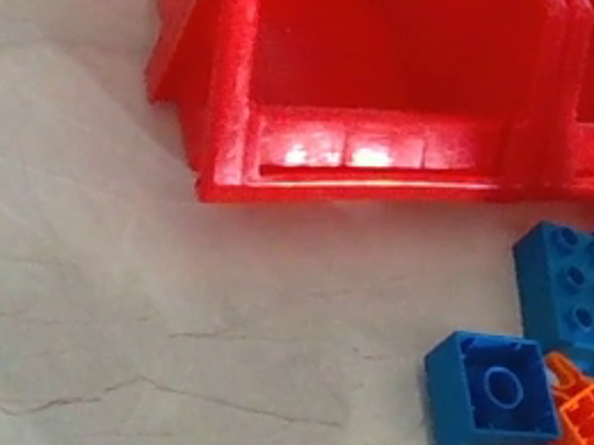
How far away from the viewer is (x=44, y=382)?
23.8 centimetres

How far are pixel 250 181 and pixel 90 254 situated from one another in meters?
0.051

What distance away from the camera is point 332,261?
0.969 feet

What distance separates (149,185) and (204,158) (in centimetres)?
3.3

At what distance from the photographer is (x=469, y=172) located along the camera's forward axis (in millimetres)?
294

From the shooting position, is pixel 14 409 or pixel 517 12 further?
pixel 517 12

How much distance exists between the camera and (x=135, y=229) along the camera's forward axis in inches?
10.72

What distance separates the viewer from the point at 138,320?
0.257 m

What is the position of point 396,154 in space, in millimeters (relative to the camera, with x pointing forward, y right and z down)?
(279, 31, -22)

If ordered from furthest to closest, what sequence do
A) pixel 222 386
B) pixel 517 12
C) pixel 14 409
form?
pixel 517 12, pixel 222 386, pixel 14 409

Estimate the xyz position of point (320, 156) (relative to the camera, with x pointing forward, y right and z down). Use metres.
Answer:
(0.267, 0.007, -0.020)

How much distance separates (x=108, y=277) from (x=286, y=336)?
0.055 m

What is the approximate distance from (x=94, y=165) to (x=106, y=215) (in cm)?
1.8

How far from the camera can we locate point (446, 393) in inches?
10.58

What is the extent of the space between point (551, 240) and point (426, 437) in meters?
0.087

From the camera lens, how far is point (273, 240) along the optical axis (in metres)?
0.290

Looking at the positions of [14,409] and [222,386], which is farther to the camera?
[222,386]

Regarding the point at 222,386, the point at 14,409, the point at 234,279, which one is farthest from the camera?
the point at 234,279

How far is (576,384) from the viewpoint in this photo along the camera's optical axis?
11.26 inches

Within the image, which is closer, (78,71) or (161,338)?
(161,338)

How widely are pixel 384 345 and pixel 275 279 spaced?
41mm

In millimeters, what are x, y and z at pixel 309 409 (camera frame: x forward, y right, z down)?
(264, 4, 54)

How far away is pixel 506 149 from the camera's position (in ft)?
0.978
